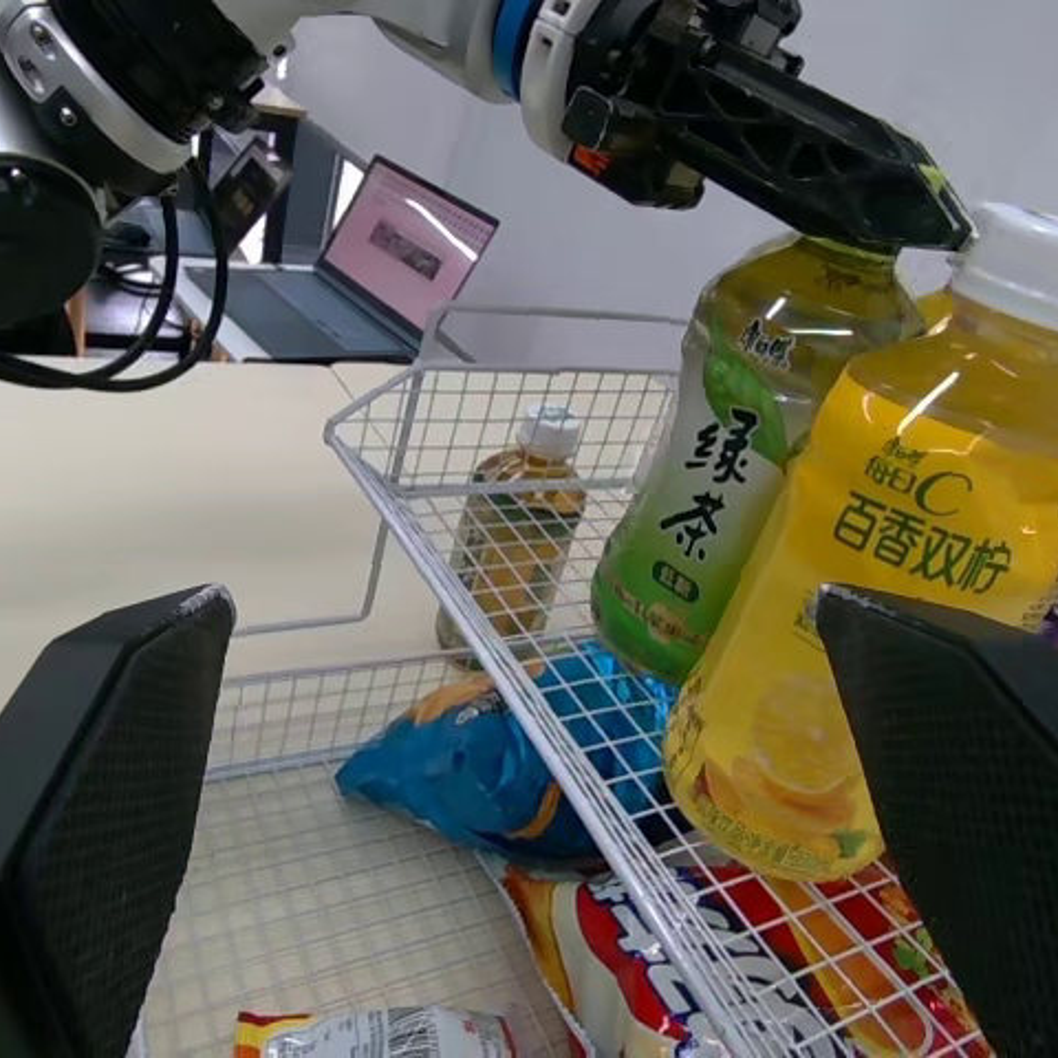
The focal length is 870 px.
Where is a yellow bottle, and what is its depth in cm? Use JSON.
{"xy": [955, 479], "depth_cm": 15.4}
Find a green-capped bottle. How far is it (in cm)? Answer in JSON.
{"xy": [803, 303], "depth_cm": 20.5}
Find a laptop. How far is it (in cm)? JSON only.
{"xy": [406, 243], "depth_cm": 122.4}
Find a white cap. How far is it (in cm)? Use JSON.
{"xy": [1034, 265], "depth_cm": 15.1}
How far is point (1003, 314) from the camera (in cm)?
15.5
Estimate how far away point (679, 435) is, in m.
0.237
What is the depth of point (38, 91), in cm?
25.4
